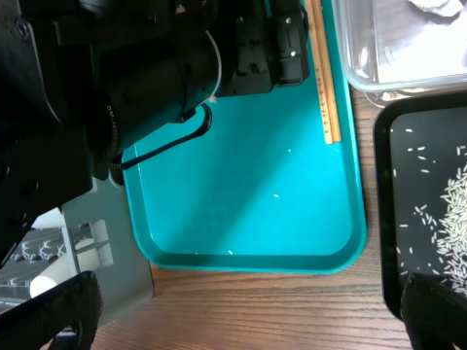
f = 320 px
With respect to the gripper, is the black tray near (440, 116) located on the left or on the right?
Right.
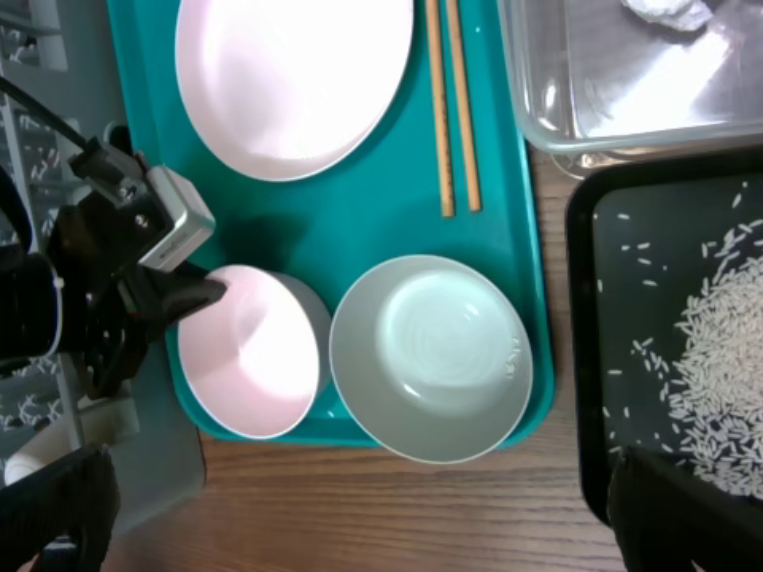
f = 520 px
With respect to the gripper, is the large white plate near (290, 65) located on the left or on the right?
Left.
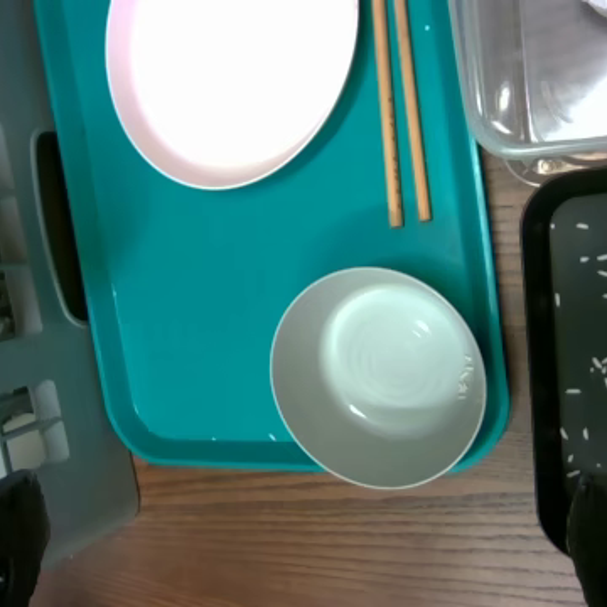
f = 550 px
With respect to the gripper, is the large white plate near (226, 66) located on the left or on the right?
Left.
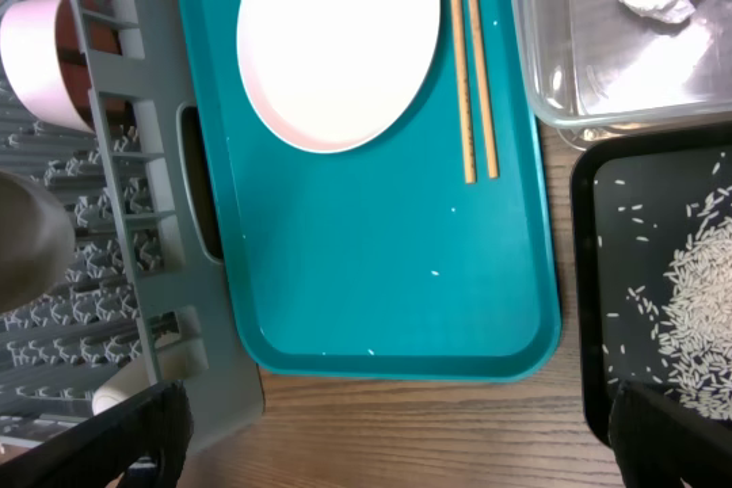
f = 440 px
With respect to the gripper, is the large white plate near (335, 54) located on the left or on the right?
Left.
